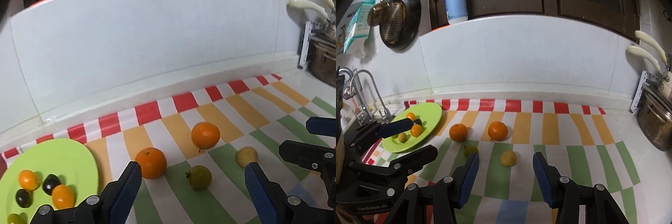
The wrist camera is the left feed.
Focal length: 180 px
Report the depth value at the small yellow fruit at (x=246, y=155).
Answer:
21.9 cm.
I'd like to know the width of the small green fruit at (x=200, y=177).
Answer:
2.8 cm.
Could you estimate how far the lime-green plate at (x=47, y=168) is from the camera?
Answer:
21.5 cm.
